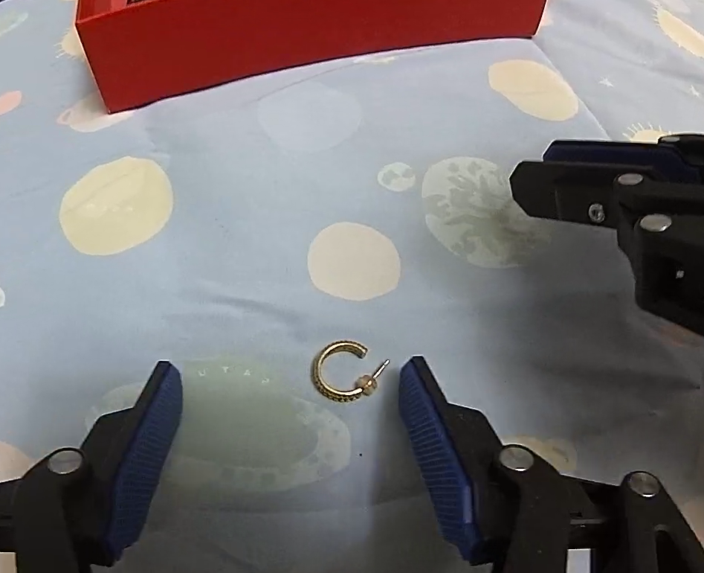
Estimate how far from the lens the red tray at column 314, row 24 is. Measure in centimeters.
About 17.7 centimeters.
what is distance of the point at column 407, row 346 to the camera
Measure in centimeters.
About 13.5 centimeters.
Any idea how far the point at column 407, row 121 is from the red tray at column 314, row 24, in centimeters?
About 6.0 centimeters.
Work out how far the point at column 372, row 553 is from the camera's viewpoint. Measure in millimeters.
About 106 millimeters.
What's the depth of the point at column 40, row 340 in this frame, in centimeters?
About 12.3 centimeters.
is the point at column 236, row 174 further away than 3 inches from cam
Yes.
